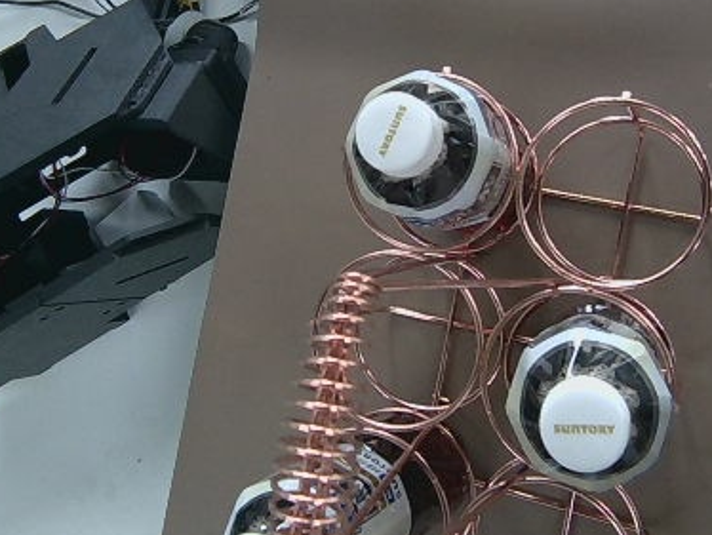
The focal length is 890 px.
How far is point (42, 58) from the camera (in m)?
0.62
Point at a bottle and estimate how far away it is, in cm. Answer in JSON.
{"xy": [589, 398], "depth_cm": 30.5}
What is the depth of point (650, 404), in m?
0.33
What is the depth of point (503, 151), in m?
0.39
